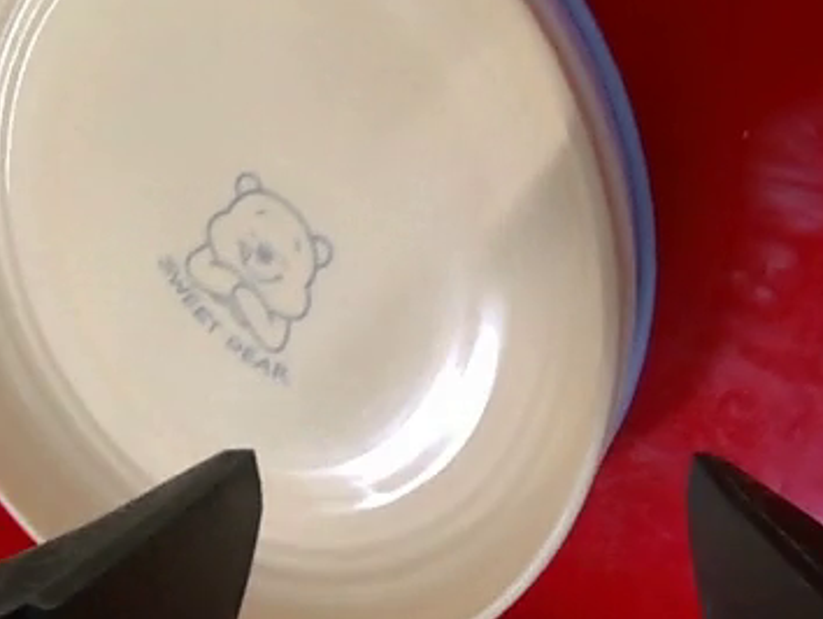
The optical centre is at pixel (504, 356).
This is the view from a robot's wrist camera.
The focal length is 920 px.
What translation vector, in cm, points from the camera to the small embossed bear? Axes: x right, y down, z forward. (-6.0, -2.4, 22.4)
